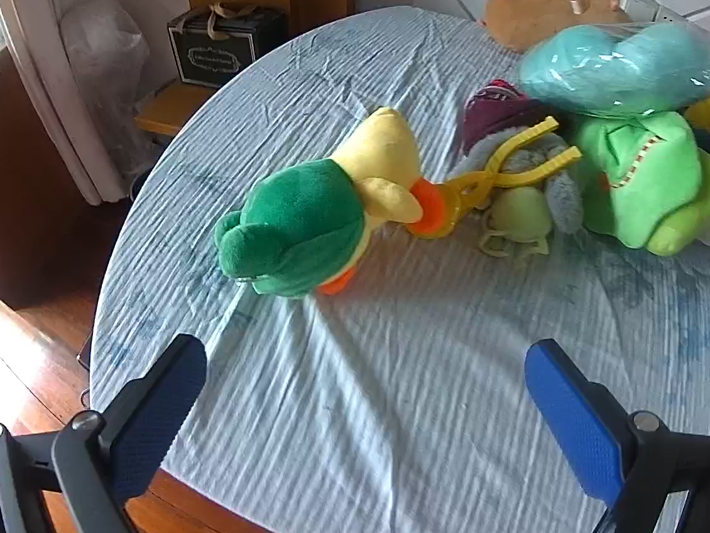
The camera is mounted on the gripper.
the green plush near (298, 227) grasp width: 11.0 centimeters.
estimated 3D distance, the green plush near (298, 227) to the teal plush near (591, 71): 31.1 centimeters.
depth to the black box near (204, 60): 78.9 centimeters.
the green plush near (298, 227) distance from viewpoint: 25.7 centimeters.
